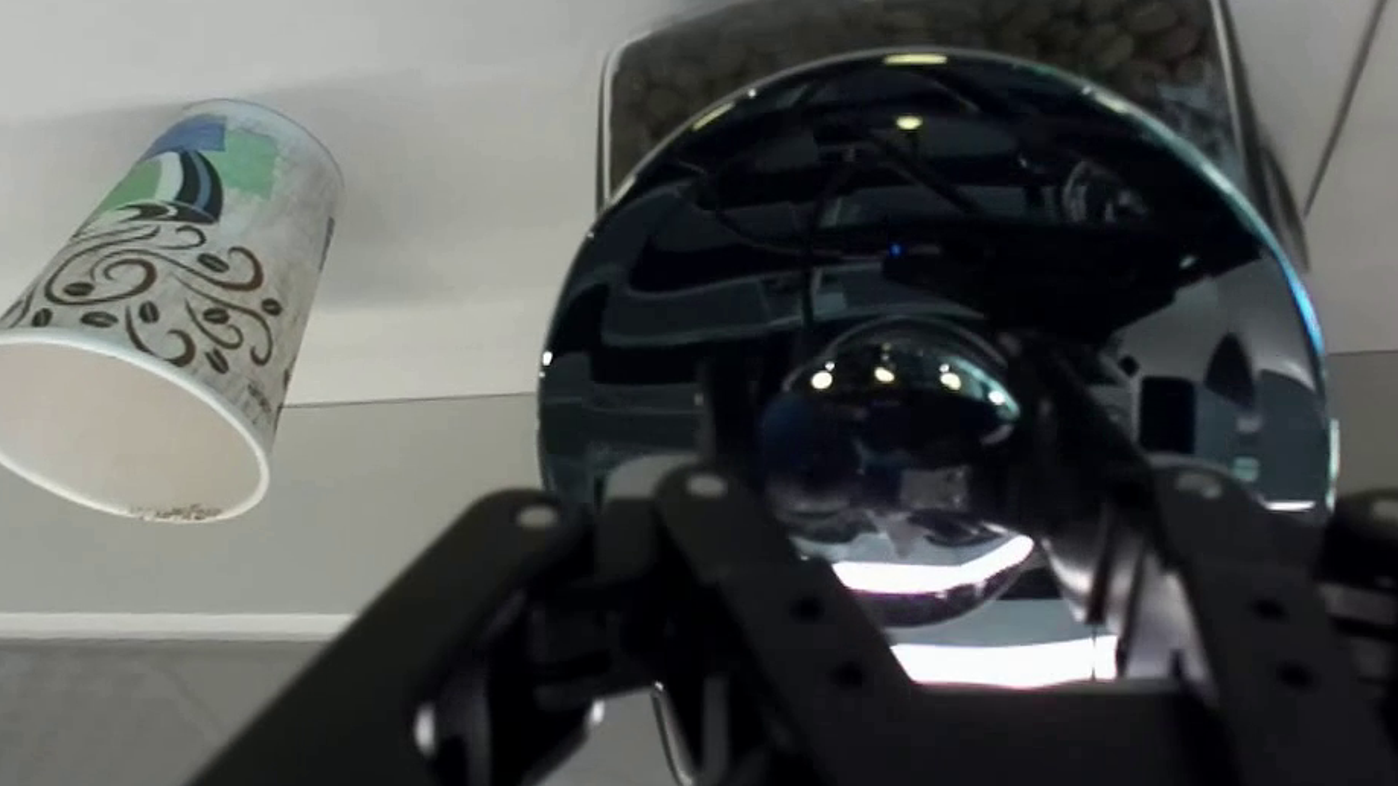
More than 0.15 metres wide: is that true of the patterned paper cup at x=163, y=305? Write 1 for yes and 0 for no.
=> 0
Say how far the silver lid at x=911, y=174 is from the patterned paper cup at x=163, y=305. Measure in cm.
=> 21.1 centimetres
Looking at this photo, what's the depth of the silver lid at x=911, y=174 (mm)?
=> 175 millimetres
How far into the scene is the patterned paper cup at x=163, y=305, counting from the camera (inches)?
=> 11.6 inches
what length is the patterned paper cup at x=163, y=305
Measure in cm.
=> 13.0 centimetres
